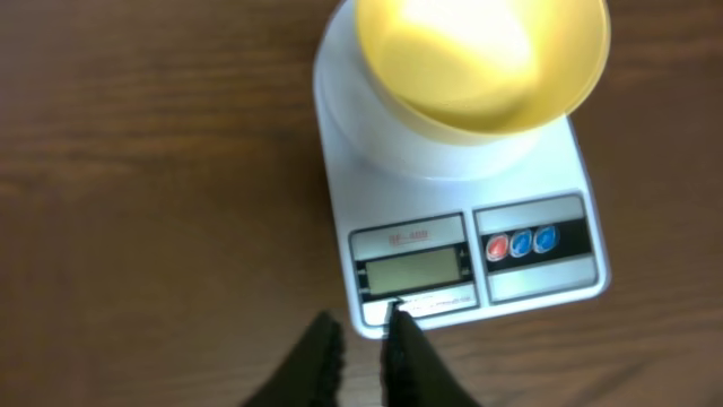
Operator: Which half of the photo would you search to find the part of the yellow bowl at column 486, row 63, right or left?
Robot: right
Operator: Would shifting the gripper to the left, as the camera sees it, shrink its sideways misalignment with the blue MODE button at column 546, row 235?
Robot: no
